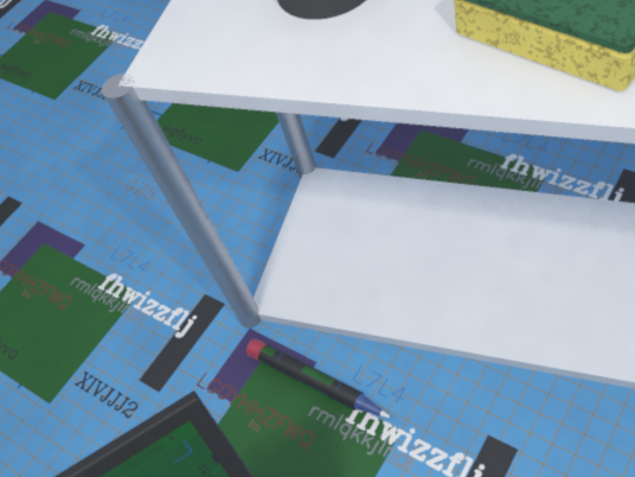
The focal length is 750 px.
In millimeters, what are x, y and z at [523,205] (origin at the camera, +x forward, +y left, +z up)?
(627, -173, 27)

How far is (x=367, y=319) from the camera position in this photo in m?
0.596

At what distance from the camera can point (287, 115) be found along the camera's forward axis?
63.6 centimetres

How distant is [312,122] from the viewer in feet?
2.459

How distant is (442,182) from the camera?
0.660 metres

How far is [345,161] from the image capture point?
27.97 inches

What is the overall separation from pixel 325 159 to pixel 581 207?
0.240m

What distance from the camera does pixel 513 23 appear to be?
35.3 cm

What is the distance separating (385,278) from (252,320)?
0.114 metres

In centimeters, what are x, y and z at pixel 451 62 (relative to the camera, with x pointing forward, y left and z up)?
(37.7, -6.8, 8.9)

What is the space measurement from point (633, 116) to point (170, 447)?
0.269 metres

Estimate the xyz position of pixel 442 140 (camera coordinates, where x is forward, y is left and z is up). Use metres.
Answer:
(0.701, -0.117, 0.092)

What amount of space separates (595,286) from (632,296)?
27 mm

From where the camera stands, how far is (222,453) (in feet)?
1.265

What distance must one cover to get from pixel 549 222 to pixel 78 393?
41.2 centimetres

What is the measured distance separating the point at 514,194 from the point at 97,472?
414mm

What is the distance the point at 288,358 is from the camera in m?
0.587

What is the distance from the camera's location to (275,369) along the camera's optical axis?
0.593 meters
